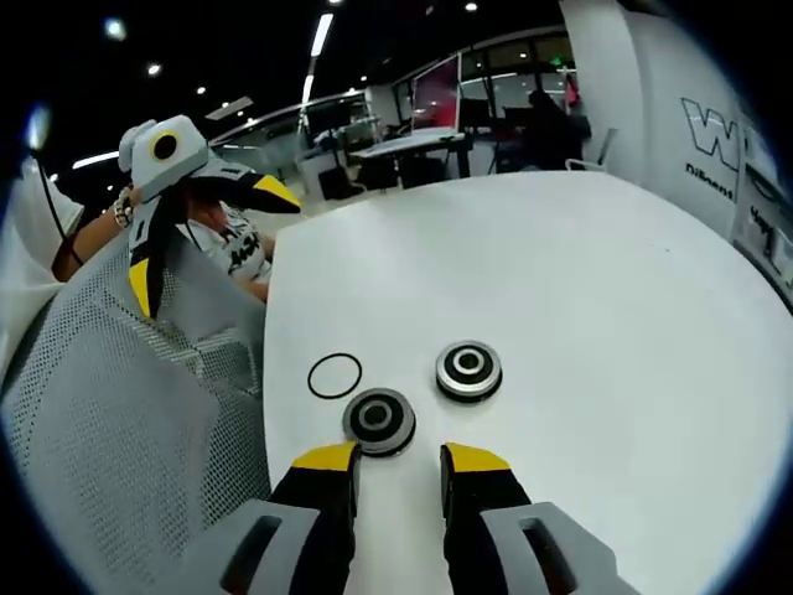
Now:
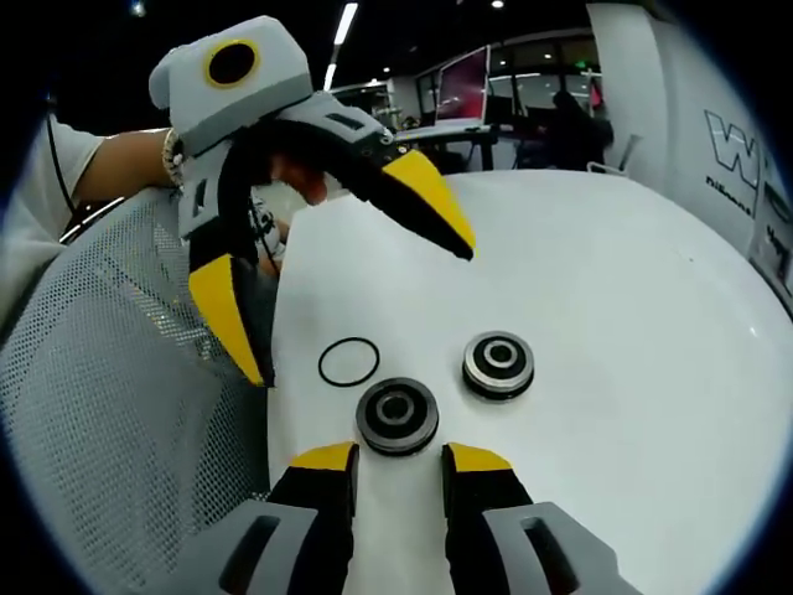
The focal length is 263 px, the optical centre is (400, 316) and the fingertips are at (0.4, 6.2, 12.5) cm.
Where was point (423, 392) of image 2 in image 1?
[399, 400]
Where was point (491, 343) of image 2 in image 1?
[460, 352]
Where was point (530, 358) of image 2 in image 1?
[497, 363]
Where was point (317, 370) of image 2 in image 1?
[307, 384]
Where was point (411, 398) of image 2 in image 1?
[389, 406]
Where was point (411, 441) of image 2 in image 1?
[390, 443]
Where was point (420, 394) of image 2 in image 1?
[397, 402]
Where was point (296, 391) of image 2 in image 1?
[288, 404]
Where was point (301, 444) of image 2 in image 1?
[296, 452]
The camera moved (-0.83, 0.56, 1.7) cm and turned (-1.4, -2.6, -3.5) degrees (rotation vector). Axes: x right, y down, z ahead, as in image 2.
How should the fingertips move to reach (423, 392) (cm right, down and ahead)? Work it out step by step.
In image 1: (399, 400)
Lens distortion: small
Without the rotation = (399, 400) rotated by (1.4, 2.6, 3.5) degrees = (406, 393)
Disparity in x = 406 - 423 = -17 px
Pixels from centre = 406 - 400 = 6 px
Depth = (focal length * move right - pixels from centre * move ahead) / disparity = (263 * (-0.83) - 6 * 1.7) / (-17) = (-218.29 - 10.2) / (-17) = -228.49 / (-17) = 13.4 cm
Right of the camera = (x - centre x) * depth / focal length = (423 - 400) * 13.4 / 263 = 1.2 cm
Down from the camera = (y - centre y) * depth / focal length = (392 - 316) * 13.4 / 263 = 3.9 cm
Offset = (right, down, depth) - fingertips = (1.2, 3.9, 13.4) - (0.4, 6.2, 12.5) = (0.8, -2.3, 0.9) cm
If I closed now, would that point be between the fingertips? no
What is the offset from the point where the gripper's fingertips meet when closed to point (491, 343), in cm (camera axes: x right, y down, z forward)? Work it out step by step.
In image 1: (460, 352)
Lens distortion: too large to triangulate
Estimated depth ~ 14.7 cm
Right of the camera ~ 5.3 cm
Down from the camera ~ 1.6 cm
Offset = (right, down, depth) - fingertips = (5.3, 1.6, 14.7) - (0.4, 6.2, 12.5) = (4.9, -4.6, 2.2) cm
If I closed now, would that point be between the fingertips? no
